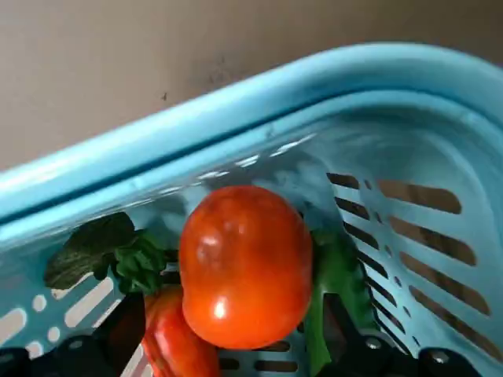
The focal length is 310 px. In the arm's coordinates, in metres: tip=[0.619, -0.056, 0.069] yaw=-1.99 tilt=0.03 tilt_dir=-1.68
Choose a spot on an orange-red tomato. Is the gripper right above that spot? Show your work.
Orange-red tomato: pixel (244, 262)
Spot straight below the gripper: (236, 296)
Error right in the picture ≈ 0.005 m
Error up in the picture ≈ 0.023 m
Picture right, in the arm's axes = (cos(yaw), sin(yaw)) = (cos(-1.99), sin(-1.99)) = (-0.407, -0.913)
Picture up, in the arm's axes = (-sin(yaw), cos(yaw)) = (0.913, -0.407)
Move = error right · picture right + error up · picture up = 0.005 · (-0.407, -0.913) + 0.023 · (0.913, -0.407) = (0.019, -0.014) m
Target = tip + move = (0.619, -0.056) + (0.019, -0.014) = (0.638, -0.070) m
Distance to move = √(0.019² + (-0.014)²) = 0.024 m
Lined up (within 0.02 m)? 0.024 ≥ 0.02, so no
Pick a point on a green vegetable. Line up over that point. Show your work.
Green vegetable: pixel (334, 275)
Spot straight below the gripper: (236, 296)
Error right in the picture ≈ 0.059 m
Error up in the picture ≈ -0.001 m
Picture right, in the arm's axes = (cos(yaw), sin(yaw)) = (cos(-1.99), sin(-1.99)) = (-0.407, -0.913)
Picture up, in the arm's axes = (-sin(yaw), cos(yaw)) = (0.913, -0.407)
Move = error right · picture right + error up · picture up = 0.059 · (-0.407, -0.913) + (-0.001) · (0.913, -0.407) = (-0.025, -0.053) m
Target = tip + move = (0.619, -0.056) + (-0.025, -0.053) = (0.594, -0.109) m
Distance to move = √((-0.025)² + (-0.053)²) = 0.059 m
Lined up before moving (within 0.02 m)? 0.059 ≥ 0.02, so no
